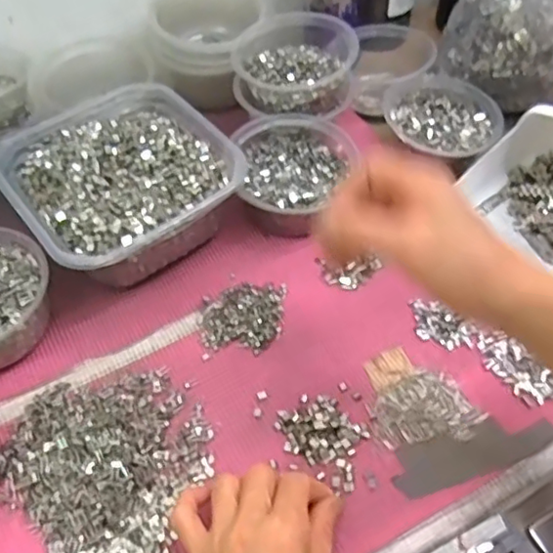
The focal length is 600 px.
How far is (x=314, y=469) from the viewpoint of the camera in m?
0.414

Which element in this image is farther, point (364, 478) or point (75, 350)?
point (75, 350)

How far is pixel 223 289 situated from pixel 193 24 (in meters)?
0.296

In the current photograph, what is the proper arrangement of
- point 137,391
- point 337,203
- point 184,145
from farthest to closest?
point 184,145 > point 137,391 > point 337,203

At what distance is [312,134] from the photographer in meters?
0.556

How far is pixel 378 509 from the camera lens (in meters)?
0.397

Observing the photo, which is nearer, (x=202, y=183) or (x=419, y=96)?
(x=202, y=183)

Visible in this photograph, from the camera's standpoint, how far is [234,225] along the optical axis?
54.3 cm

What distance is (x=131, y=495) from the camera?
1.320 ft

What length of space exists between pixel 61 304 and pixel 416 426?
0.297m

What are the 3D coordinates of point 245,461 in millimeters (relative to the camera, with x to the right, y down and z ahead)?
(-21, 130, 420)

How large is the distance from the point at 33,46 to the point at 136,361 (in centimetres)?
35.9

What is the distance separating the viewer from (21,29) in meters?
0.599

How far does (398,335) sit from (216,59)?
13.22 inches

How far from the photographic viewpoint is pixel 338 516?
38.7cm

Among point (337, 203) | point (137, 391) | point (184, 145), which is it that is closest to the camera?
point (337, 203)

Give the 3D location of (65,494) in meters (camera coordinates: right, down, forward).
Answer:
(-0.140, 0.145, 0.403)

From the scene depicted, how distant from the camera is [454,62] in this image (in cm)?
61.0

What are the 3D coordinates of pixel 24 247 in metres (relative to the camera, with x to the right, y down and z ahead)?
(-0.195, -0.022, 0.469)

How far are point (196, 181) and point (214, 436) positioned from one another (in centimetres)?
20.0

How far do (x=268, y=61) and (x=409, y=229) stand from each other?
31.1cm

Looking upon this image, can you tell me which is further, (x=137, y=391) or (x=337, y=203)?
(x=137, y=391)

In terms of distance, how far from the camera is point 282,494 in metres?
0.355
